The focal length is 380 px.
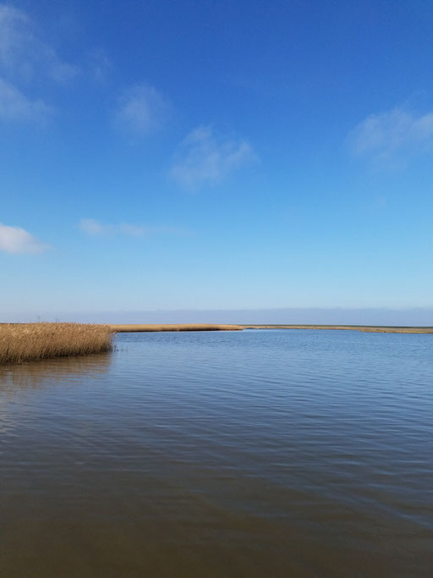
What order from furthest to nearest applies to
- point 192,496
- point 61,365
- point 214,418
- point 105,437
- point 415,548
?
point 61,365 > point 214,418 > point 105,437 > point 192,496 > point 415,548

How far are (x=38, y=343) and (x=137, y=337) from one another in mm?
37620

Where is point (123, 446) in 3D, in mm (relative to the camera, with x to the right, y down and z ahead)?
(-1988, 3346, 8008)

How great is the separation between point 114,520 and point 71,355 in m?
24.1

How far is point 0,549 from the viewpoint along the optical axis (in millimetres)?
4297

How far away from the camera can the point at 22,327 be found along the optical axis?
26.1m

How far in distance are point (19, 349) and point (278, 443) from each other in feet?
61.5

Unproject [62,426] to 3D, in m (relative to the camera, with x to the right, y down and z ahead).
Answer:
(-3.87, 3.43, 9.44)

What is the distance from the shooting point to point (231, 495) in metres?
5.75

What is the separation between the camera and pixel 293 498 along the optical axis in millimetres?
5645

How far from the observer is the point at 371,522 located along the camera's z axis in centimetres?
497

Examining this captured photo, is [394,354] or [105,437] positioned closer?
[105,437]

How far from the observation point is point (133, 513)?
17.0ft

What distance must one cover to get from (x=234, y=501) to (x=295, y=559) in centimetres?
150

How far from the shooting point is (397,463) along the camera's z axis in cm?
718

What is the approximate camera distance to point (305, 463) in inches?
279

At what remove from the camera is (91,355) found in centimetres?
2923

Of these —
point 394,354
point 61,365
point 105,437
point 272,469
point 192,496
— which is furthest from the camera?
point 394,354

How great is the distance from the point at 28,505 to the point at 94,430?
3.89 metres

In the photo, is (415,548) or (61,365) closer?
(415,548)

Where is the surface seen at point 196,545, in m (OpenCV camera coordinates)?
(-0.23, 3.02, 4.44)

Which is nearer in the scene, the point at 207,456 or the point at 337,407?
the point at 207,456

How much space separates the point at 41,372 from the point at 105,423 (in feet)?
35.8
